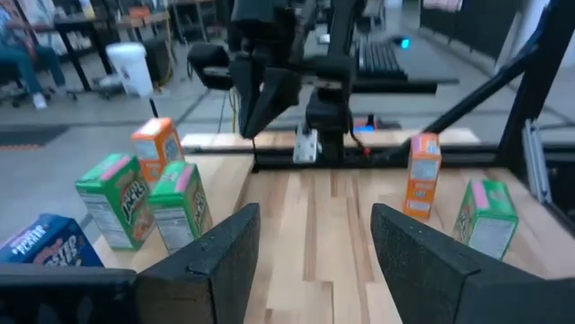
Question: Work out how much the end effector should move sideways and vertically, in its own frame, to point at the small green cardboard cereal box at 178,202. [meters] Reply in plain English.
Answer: The in-plane displacement from the gripper axis to the small green cardboard cereal box at 178,202 amounts to 0.135 m left and 0.096 m down.

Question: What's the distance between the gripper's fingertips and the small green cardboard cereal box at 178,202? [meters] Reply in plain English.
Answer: Measured at the fingertips, my distance to the small green cardboard cereal box at 178,202 is 0.255 m.

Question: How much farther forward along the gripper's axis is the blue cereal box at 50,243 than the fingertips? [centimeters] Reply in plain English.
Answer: The approach depth from the fingertips to the blue cereal box at 50,243 is about 14.0 cm.

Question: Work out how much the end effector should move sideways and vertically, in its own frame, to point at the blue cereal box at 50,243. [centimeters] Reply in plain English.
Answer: The sideways and vertical offset from the gripper's axis to the blue cereal box at 50,243 is 24.4 cm left and 11.3 cm down.

